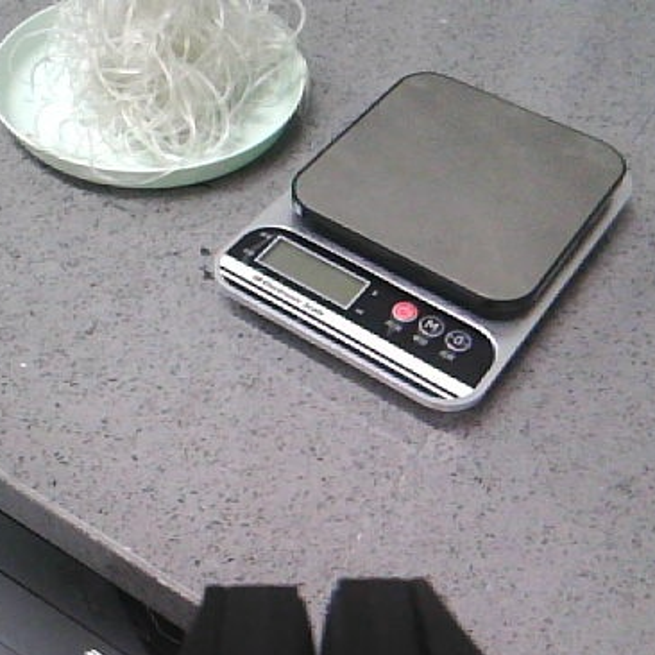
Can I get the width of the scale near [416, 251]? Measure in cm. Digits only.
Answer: 14.0
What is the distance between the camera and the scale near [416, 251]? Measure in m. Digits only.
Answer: 0.420
